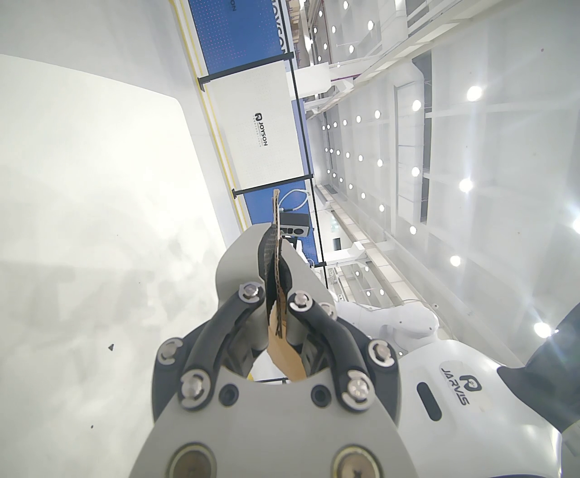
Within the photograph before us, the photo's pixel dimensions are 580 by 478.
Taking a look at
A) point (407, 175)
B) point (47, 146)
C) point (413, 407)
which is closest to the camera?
point (47, 146)

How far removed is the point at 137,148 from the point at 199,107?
260.3 centimetres

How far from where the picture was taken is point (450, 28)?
308.6 cm

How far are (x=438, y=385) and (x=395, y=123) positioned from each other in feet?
20.40

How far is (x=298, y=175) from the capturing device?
2.98m

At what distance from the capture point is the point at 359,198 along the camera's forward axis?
7218 millimetres

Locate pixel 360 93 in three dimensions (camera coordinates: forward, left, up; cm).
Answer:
(599.0, -239.4, 426.6)

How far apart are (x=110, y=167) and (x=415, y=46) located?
5.57 m

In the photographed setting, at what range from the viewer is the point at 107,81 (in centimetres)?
31.7

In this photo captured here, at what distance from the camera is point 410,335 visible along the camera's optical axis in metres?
0.56

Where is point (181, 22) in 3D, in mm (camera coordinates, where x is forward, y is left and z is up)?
(2248, 1080, 2482)

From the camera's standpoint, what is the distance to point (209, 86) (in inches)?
101.60

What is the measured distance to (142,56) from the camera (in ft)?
4.75

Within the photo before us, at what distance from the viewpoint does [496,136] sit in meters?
3.12

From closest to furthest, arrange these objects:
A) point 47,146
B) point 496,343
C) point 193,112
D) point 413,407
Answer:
point 47,146 → point 413,407 → point 193,112 → point 496,343

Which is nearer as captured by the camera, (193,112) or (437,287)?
(193,112)

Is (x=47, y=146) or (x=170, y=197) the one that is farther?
(x=170, y=197)

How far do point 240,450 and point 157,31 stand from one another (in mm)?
2703

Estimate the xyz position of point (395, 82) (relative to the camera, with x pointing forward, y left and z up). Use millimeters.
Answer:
(4737, -2724, 3689)

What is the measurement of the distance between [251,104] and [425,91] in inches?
153.25

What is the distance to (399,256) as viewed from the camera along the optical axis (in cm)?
576.4

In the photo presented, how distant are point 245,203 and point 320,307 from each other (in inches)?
129.34
